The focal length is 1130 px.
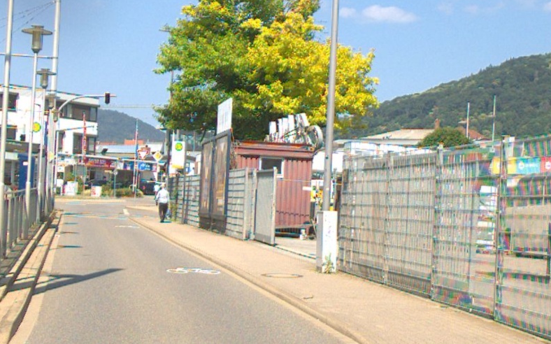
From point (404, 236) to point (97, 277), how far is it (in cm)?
510

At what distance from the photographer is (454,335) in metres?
11.9

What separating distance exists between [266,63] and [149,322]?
38802 mm

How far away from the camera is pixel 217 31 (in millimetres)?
56131

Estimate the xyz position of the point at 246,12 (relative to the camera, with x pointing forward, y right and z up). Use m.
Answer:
(54.55, -1.41, 7.31)

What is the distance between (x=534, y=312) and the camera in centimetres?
1235

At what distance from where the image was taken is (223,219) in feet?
126

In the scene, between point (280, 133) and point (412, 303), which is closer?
point (412, 303)

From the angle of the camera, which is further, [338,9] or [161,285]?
[338,9]

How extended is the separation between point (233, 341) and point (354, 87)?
41451 mm

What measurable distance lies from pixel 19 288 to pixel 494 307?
6.17 meters

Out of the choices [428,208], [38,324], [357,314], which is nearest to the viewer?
[38,324]

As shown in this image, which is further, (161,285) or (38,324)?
(161,285)

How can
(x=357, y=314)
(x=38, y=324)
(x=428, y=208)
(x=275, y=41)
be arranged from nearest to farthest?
1. (x=38, y=324)
2. (x=357, y=314)
3. (x=428, y=208)
4. (x=275, y=41)

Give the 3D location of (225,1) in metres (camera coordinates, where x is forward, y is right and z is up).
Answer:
(53.95, -2.39, 7.76)

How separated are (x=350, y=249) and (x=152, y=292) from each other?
5514 mm

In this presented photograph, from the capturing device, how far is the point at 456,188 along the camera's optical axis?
49.9ft

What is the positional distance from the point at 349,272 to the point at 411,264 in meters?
3.41

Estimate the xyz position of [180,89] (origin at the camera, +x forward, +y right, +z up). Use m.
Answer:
(52.94, -4.45, 3.71)

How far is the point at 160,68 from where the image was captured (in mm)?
55988

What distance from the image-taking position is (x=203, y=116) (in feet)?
173

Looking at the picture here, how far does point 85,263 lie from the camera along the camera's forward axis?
2217 cm

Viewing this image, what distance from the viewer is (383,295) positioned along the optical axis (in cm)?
1625
